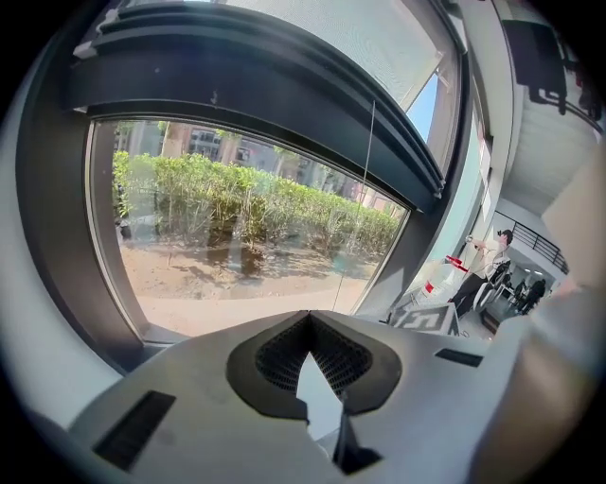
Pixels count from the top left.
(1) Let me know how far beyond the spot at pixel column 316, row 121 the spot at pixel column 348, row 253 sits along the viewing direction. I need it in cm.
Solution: 36.1
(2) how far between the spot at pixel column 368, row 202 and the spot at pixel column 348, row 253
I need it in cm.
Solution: 19.3
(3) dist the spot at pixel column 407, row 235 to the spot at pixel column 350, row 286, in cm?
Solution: 33.4
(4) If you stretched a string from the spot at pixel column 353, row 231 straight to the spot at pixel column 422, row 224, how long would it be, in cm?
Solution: 26.1
